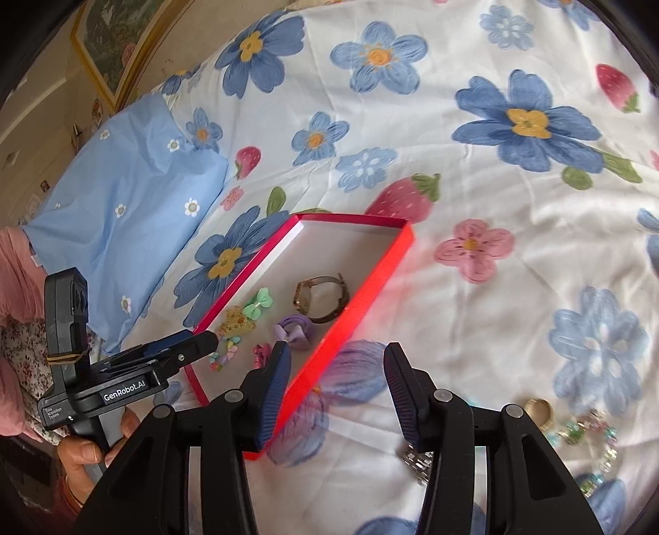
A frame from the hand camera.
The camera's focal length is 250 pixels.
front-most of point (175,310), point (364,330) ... point (364,330)
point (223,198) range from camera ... 61.3 cm
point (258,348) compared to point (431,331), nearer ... point (431,331)
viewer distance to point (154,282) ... 53.8 cm
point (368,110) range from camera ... 41.7 cm
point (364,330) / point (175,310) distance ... 39.6 cm
